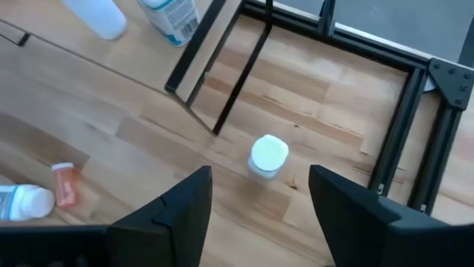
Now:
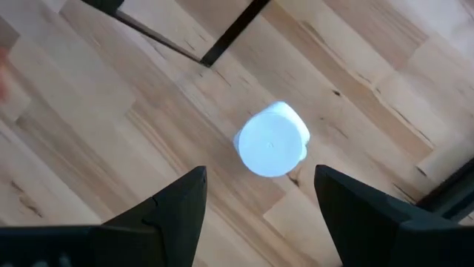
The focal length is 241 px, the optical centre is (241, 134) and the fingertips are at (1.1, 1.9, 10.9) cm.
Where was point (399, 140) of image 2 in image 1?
[343, 139]
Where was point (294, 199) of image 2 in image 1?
[298, 199]
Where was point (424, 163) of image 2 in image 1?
[363, 147]
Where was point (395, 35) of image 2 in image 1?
[312, 87]
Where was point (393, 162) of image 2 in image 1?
[346, 154]
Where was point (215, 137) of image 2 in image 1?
[233, 177]
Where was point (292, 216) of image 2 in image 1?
[302, 211]
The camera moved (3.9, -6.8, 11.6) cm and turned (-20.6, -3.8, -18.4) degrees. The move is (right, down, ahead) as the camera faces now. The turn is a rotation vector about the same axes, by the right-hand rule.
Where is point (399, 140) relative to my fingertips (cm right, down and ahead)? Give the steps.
Match in image 1: (343, 139)
Lens distortion: small
With the camera's turn undone = (343, 139) rotated by (20.6, 3.8, 18.4) degrees = (373, 88)
Shift in y = 88 − 140 = -52 px
Pixels from centre = 88 − 134 = -46 px
Depth = (focal length × move down − pixels from centre × move ahead) / shift = (241 × (-6.8) − (-46) × 11.6) / (-52) = (-1638.8 − (-533.6)) / (-52) = -1105.2 / (-52) = 21.3 cm
Right of the camera ≈ 14.1 cm
Down from the camera ≈ 0.6 cm
From the fingertips = (right, down, depth) − fingertips = (14.1, 0.6, 21.3) − (1.1, 1.9, 10.9) = (13.0, -1.3, 10.4) cm
Would closing now pinch that exact spot? no
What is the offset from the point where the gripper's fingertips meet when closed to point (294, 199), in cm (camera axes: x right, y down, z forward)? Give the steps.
Match in image 1: (298, 199)
Lens distortion: small
With the camera's turn undone = (298, 199) rotated by (20.6, 3.8, 18.4) degrees = (303, 129)
Shift in y = 129 − 199 = -70 px
Pixels from centre = 129 − 134 = -5 px
Depth = (focal length × move down − pixels from centre × move ahead) / shift = (241 × (-6.8) − (-5) × 11.6) / (-70) = (-1638.8 − (-58)) / (-70) = -1580.8 / (-70) = 22.6 cm
Right of the camera = (x − centre x) × depth / focal length = (294 − 241) × 22.6 / 241 = 5.0 cm
Down from the camera = (y − centre y) × depth / focal length = (199 − 134) × 22.6 / 241 = 6.1 cm
From the fingertips = (right, down, depth) − fingertips = (5.0, 6.1, 22.6) − (1.1, 1.9, 10.9) = (3.9, 4.2, 11.7) cm
Would closing now pinch that exact spot? no
